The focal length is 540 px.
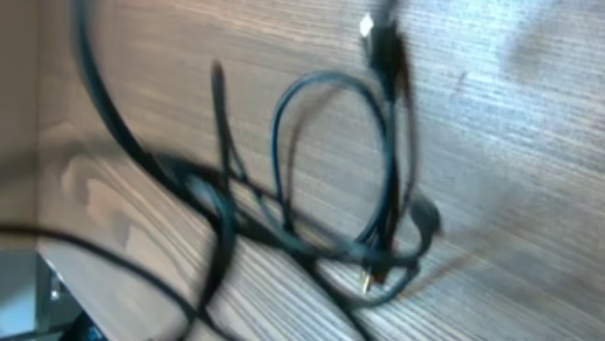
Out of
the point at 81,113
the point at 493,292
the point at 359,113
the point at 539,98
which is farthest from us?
the point at 81,113

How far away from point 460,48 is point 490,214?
90 millimetres

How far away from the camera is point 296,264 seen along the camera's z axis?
0.402m

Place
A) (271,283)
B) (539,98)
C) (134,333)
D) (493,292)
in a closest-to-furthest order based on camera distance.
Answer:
(539,98) < (493,292) < (271,283) < (134,333)

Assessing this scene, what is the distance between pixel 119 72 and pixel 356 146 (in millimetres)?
374

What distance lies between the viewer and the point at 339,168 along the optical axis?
0.361 meters

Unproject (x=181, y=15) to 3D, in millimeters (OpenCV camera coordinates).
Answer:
(-106, -138, 515)

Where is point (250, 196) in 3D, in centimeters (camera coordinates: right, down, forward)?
(-4.0, 2.1, 44.4)

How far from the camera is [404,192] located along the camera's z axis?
31.8 cm

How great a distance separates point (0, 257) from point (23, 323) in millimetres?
341

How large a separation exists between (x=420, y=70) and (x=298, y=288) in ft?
0.617

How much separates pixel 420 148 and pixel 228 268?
235 mm

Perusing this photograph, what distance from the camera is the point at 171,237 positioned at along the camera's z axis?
55.4 centimetres

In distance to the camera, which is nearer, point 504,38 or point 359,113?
point 504,38

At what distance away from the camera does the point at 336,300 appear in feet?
1.209

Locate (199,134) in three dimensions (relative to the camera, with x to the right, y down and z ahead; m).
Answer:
(-0.090, -0.031, 0.502)

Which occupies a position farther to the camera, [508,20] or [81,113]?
[81,113]

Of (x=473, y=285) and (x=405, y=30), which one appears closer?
(x=473, y=285)

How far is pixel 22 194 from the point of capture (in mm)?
890

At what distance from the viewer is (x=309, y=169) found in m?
0.385

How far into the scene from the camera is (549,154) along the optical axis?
0.246 metres

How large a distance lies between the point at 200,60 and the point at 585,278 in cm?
37.0

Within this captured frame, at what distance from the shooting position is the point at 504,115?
26.4 centimetres
